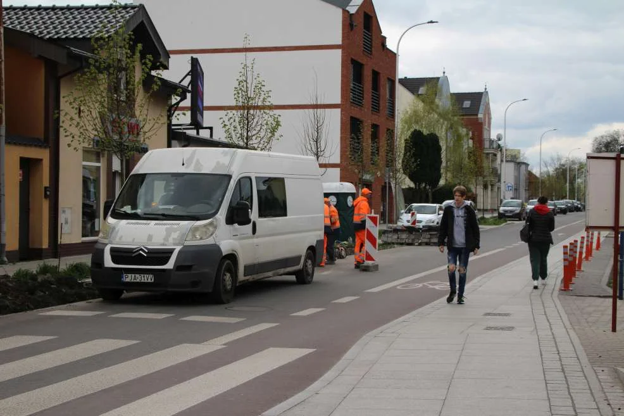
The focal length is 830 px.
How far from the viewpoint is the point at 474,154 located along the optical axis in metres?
62.3

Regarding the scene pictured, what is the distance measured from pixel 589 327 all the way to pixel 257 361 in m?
4.57

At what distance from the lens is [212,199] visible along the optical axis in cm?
1330

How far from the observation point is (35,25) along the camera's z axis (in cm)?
2325

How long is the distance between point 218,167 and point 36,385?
7.07 metres

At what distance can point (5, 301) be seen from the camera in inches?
465

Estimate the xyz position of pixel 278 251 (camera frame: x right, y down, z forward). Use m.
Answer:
(-0.62, 0.78, 15.12)

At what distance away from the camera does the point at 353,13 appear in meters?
45.9

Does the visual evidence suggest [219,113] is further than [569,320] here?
Yes

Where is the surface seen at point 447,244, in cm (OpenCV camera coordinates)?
(219, 60, 1348)

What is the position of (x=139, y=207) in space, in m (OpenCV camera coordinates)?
(-2.77, -0.01, 13.35)

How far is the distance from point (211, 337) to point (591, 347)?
4288mm

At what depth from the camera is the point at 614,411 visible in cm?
602

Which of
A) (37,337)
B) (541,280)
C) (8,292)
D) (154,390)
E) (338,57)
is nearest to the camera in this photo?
(154,390)

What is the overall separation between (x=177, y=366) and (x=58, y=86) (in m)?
14.8

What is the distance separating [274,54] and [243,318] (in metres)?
35.7

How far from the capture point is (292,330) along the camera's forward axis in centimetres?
1056

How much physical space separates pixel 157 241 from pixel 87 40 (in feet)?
37.6

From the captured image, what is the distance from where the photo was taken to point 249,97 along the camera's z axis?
2762cm

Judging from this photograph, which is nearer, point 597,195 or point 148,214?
point 597,195

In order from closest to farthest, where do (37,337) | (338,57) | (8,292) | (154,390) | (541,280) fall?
(154,390), (37,337), (8,292), (541,280), (338,57)

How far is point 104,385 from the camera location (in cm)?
711
